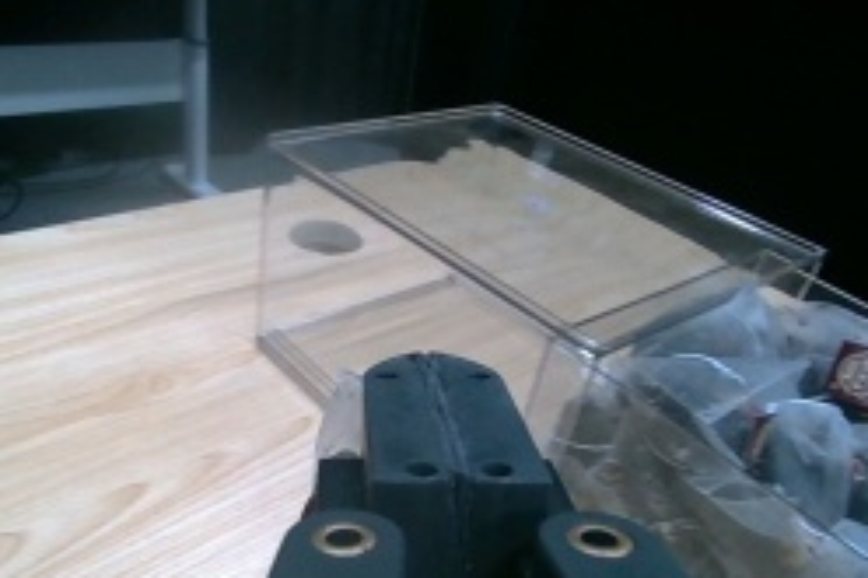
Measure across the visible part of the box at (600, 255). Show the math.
Actual size ~ 23.4 cm
Opposite edges: (264, 249), (817, 259)
Size in pixels = sqrt((817 - 264)**2 + (259 - 249)**2) = 553 px
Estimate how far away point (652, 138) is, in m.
1.121
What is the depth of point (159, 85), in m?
1.733
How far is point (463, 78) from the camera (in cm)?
138.9
